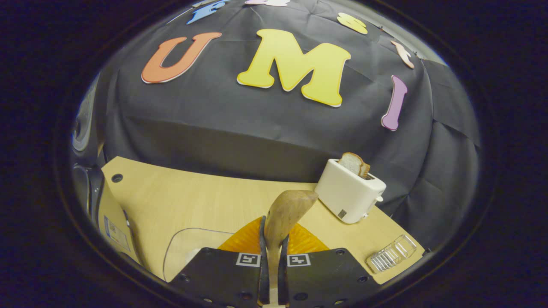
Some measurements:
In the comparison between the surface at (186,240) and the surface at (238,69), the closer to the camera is the surface at (186,240).
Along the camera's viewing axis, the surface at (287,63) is 34 cm out.
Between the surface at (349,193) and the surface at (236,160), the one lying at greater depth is the surface at (236,160).
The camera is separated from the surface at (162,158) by 45 cm.
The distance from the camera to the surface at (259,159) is 49 cm.
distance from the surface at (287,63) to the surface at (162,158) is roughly 62 cm
